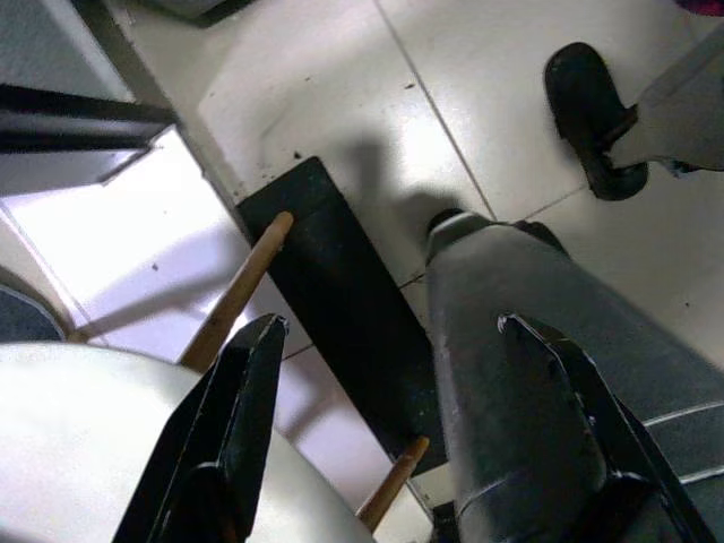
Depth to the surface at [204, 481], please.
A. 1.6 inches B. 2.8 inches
B. 2.8 inches
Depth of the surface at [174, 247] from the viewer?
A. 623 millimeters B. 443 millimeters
A. 623 millimeters
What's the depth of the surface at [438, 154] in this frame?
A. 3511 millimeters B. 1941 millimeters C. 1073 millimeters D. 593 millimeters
D. 593 millimeters
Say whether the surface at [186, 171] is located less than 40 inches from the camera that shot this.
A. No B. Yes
B. Yes
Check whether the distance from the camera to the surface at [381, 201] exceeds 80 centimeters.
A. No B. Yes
A. No
